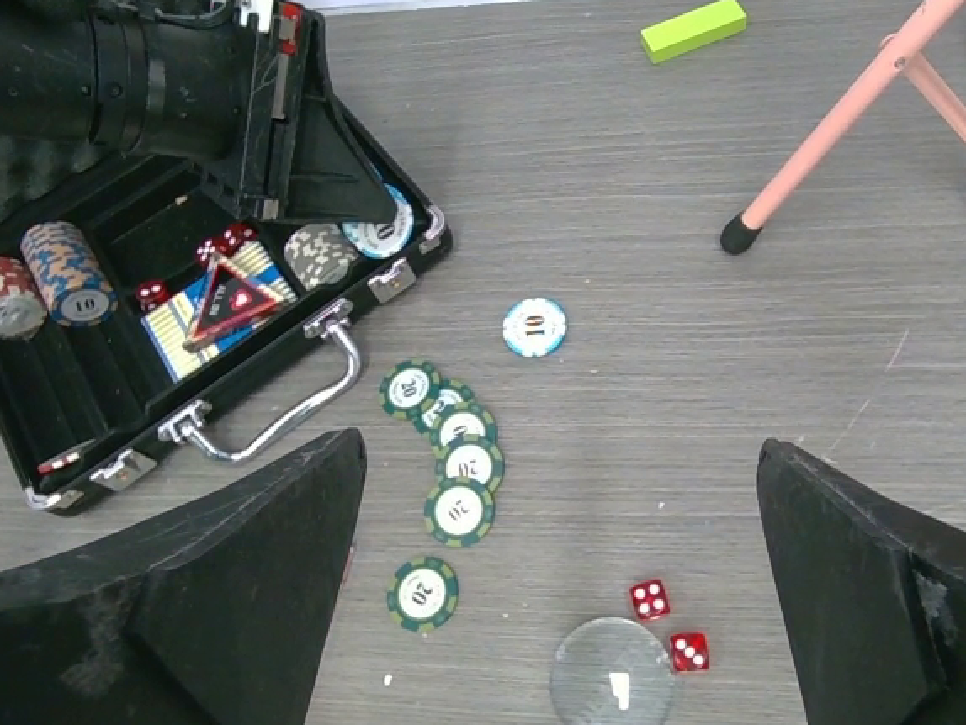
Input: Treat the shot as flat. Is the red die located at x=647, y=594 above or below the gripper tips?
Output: In the shot, the red die located at x=647, y=594 is below the gripper tips.
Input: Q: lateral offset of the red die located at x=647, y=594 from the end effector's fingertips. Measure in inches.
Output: Close to 1.7 inches right.
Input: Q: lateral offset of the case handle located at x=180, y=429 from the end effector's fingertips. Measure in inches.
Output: Close to 9.0 inches left.
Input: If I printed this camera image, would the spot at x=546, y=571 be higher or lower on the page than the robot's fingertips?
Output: In the camera image, the spot at x=546, y=571 appears lower than the robot's fingertips.
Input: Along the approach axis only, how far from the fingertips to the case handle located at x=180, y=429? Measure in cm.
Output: 16.5 centimetres or so.
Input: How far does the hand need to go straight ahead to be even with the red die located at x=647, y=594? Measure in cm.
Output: Roughly 6.9 centimetres.
